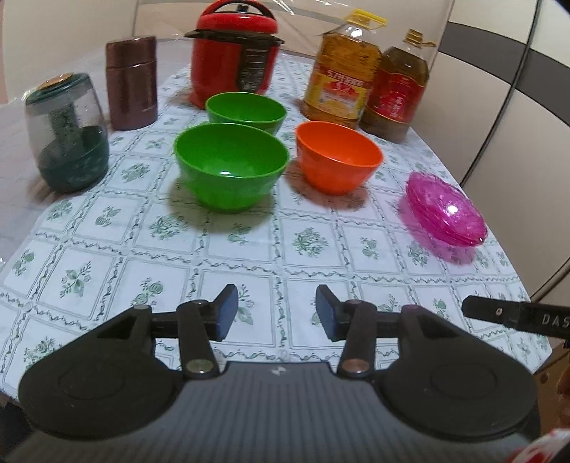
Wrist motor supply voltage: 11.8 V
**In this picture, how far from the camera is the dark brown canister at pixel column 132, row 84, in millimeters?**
408

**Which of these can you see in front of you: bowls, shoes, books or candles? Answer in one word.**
Bowls

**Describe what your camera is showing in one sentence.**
A table with a leafy patterned cover holds colourful bowls, with a jar, a canister, a red cooker and large bottles towards the back, and black gripper parts along the near edge.

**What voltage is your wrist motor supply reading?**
It reads 11.8 V.

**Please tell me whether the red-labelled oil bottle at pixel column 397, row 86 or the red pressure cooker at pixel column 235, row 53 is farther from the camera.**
red-labelled oil bottle

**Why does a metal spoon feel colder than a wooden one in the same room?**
Metal conducts heat away from the skin faster than wood does.

